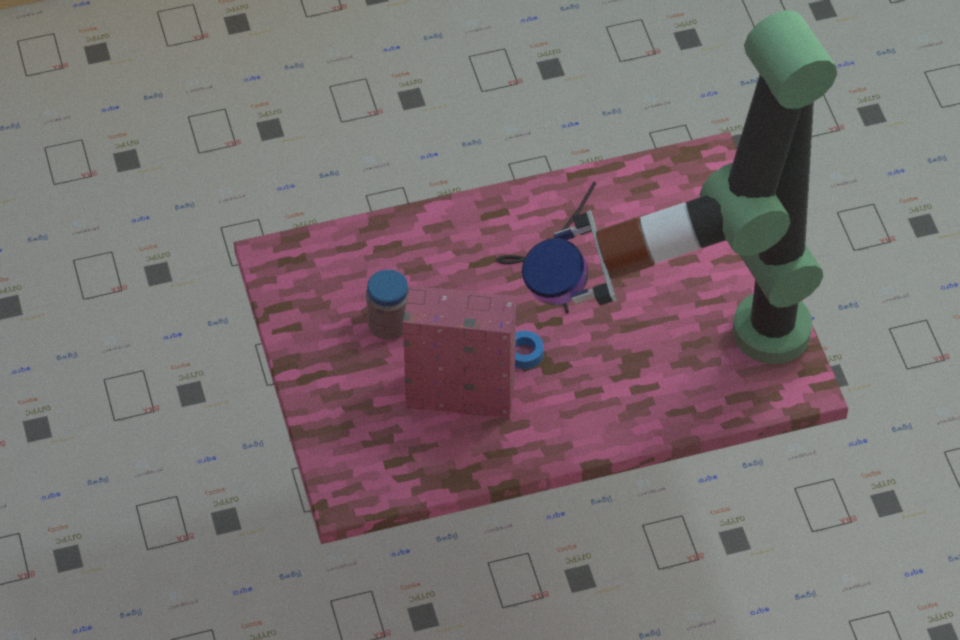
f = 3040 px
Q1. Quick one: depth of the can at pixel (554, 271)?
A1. Close to 13.1 ft.

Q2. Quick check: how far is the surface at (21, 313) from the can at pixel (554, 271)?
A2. About 5.4 ft.

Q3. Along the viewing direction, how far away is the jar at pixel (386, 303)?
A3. That's 14.1 ft.

